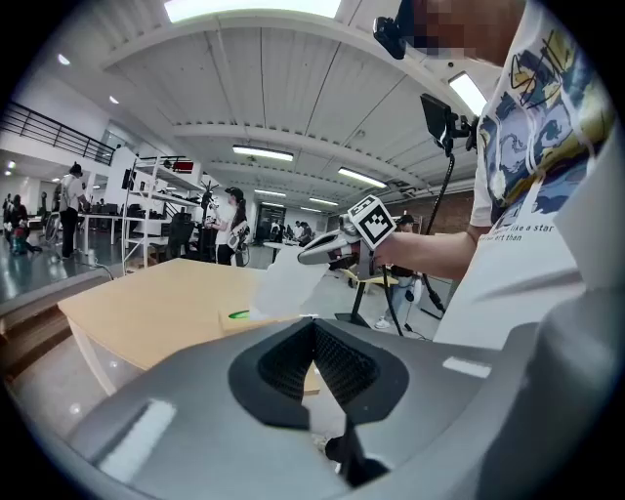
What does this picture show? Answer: A fisheye view from a gripper shows a person in a printed white shirt holding a device with a square marker beside a tan table, with other people in a large indoor workspace behind.
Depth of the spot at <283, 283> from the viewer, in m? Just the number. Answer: 0.3
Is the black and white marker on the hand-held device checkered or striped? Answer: Checkered
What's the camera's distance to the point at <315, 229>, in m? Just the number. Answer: 5.5
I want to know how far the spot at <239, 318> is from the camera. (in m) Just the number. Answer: 0.4
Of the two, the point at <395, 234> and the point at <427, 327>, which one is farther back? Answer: point at <427, 327>
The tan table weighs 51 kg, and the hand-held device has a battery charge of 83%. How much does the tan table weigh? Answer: 51 kg
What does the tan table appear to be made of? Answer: Wood or wood laminate
